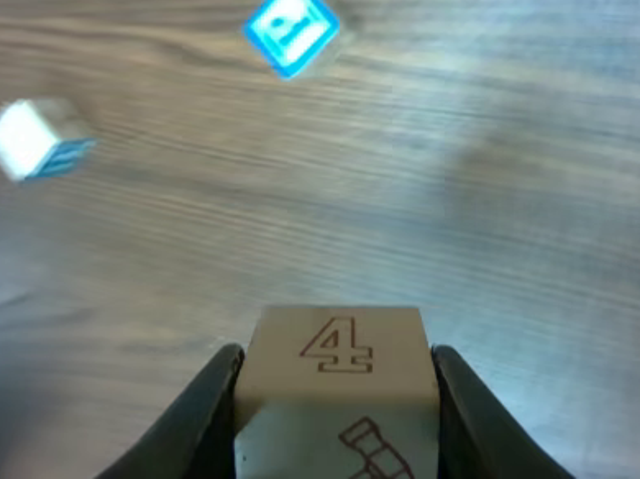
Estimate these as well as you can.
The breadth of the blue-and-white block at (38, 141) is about 4.5 centimeters.
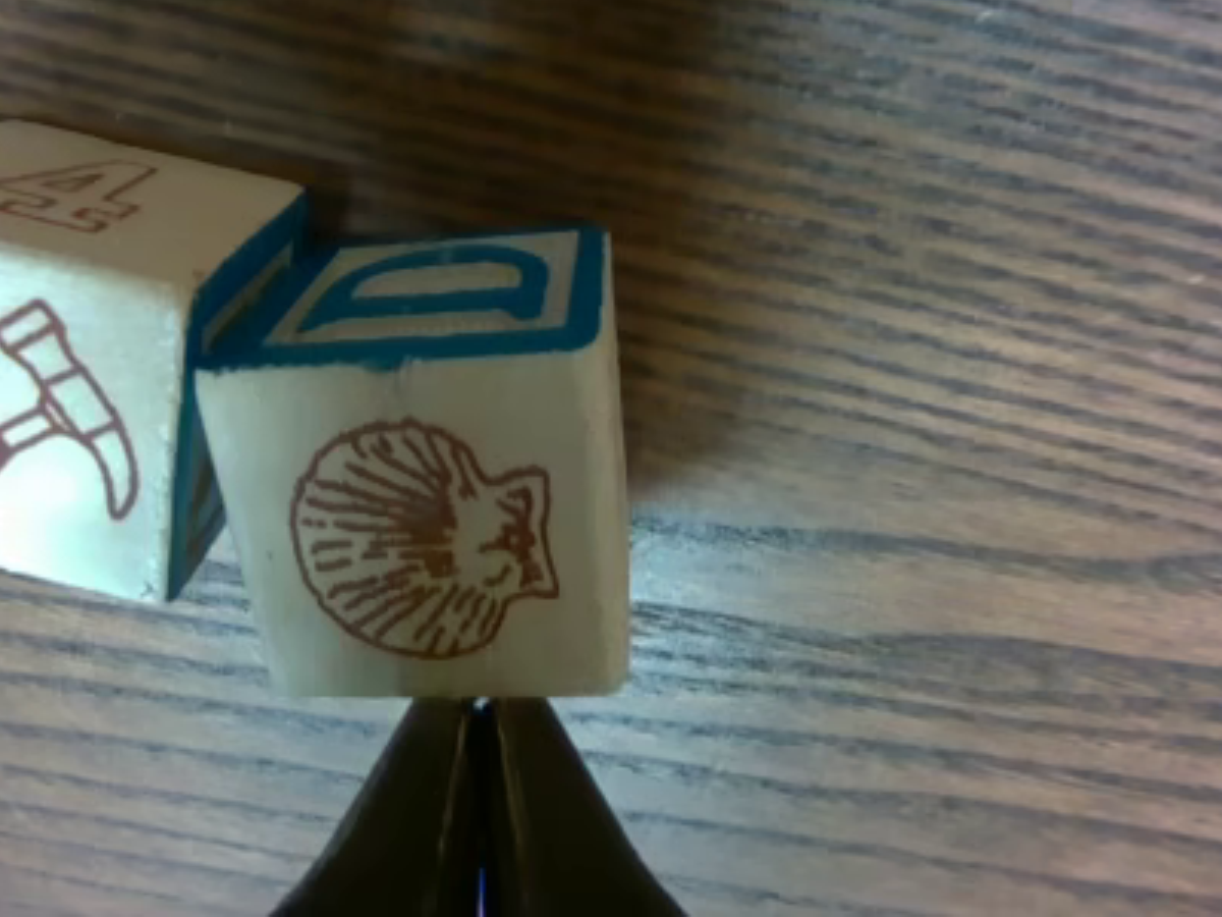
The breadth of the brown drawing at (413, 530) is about 1.9 centimeters.
